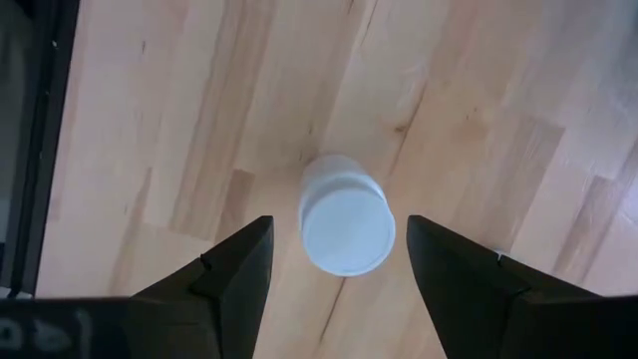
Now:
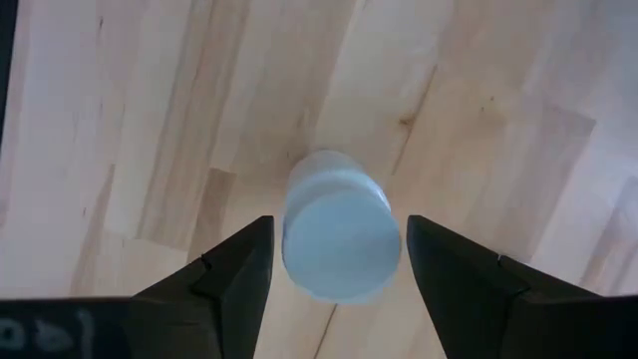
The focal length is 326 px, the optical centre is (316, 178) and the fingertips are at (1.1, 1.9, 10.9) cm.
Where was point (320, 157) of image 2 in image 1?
[328, 160]
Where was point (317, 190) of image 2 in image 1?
[325, 190]
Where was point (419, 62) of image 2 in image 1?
[412, 79]
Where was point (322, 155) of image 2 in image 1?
[330, 158]
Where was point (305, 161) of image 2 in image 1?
[315, 163]
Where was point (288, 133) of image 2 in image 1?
[301, 139]
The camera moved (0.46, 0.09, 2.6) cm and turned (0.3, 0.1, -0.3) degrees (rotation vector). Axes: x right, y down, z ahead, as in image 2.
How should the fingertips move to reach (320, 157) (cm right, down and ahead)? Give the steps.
Same point in image 1: (328, 160)
Lens distortion: small
With the camera's turn undone = (328, 160) rotated by (-0.3, -0.1, 0.3) degrees = (328, 162)
Shift in x = 328 - 320 = 8 px, too small to triangulate
Depth: about 14.7 cm
Right of the camera = (x - centre x) * depth / focal length = (320 - 316) * 14.7 / 326 = 0.2 cm
Down from the camera = (y - centre y) * depth / focal length = (157 - 178) * 14.7 / 326 = -0.9 cm
From the fingertips = (right, down, depth) - fingertips = (0.2, -0.9, 14.7) - (1.1, 1.9, 10.9) = (-0.9, -2.8, 3.8) cm
Between the fingers? no
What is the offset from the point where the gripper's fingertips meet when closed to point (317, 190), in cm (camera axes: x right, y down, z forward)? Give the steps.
Same point in image 1: (325, 190)
Lens distortion: small, but the point shifts too little to triangulate reliably
Depth: about 9.8 cm
Right of the camera = (x - centre x) * depth / focal length = (317 - 316) * 9.8 / 326 = 0.0 cm
Down from the camera = (y - centre y) * depth / focal length = (190 - 178) * 9.8 / 326 = 0.4 cm
From the fingertips = (right, down, depth) - fingertips = (0.0, 0.4, 9.8) - (1.1, 1.9, 10.9) = (-1.1, -1.5, -1.1) cm
Between the fingers? maybe
